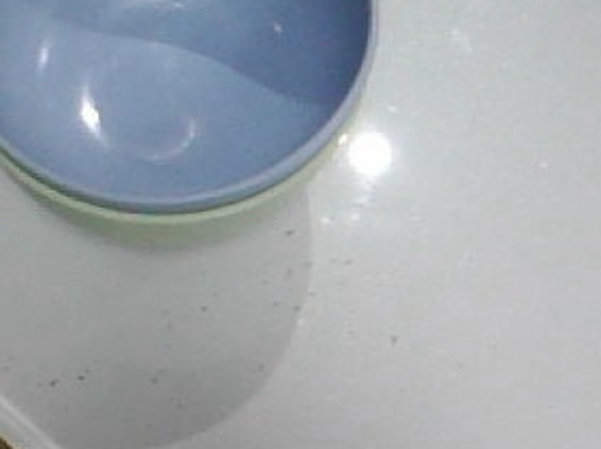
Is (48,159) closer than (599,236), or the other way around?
(48,159)

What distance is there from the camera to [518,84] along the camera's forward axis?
0.418m

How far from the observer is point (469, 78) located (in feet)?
1.369

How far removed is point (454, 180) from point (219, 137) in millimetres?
89

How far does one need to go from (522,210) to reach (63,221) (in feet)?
0.545

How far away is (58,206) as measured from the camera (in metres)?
0.318

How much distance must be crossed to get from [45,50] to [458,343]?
177 millimetres

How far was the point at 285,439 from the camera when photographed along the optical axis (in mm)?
344

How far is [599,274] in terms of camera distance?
38.3cm

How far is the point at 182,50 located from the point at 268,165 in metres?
0.059

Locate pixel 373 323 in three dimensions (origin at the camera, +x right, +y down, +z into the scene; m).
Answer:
(0.025, 0.034, 0.366)

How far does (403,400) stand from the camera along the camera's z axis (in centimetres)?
35.4

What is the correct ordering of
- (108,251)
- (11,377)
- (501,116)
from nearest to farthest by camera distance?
(11,377) < (108,251) < (501,116)

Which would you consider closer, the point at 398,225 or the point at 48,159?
the point at 48,159

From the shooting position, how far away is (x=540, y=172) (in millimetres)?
400

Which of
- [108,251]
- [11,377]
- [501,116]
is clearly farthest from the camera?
[501,116]

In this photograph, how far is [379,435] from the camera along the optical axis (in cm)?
34.8

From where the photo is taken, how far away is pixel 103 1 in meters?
0.380

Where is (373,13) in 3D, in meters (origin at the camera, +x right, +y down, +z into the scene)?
(0.022, -0.065, 0.332)

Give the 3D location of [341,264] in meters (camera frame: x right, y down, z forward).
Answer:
(0.014, 0.014, 0.375)

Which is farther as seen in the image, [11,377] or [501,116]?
[501,116]

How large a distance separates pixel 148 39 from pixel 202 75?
2.5 cm

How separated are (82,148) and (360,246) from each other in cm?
10.5
